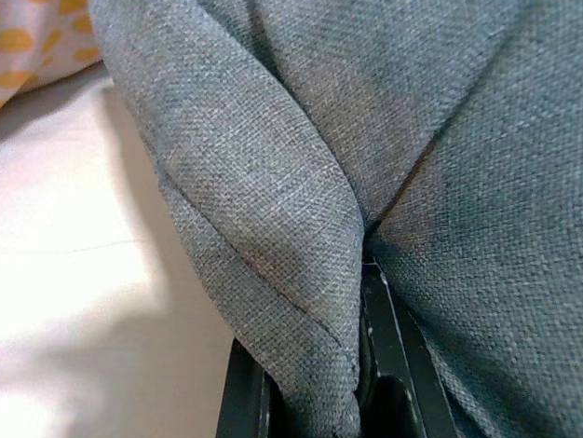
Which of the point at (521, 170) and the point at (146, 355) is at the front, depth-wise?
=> The point at (521, 170).
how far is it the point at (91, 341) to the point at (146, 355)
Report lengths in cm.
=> 2.4 cm.
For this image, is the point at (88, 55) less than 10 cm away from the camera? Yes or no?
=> No.
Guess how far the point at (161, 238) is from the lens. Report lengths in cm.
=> 18.3 cm.
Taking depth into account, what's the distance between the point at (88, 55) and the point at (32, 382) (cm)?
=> 15.9 cm.
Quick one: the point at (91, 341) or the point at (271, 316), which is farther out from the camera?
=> The point at (91, 341).
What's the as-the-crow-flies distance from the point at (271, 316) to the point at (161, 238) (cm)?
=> 13.3 cm.
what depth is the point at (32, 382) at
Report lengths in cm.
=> 14.8 cm.
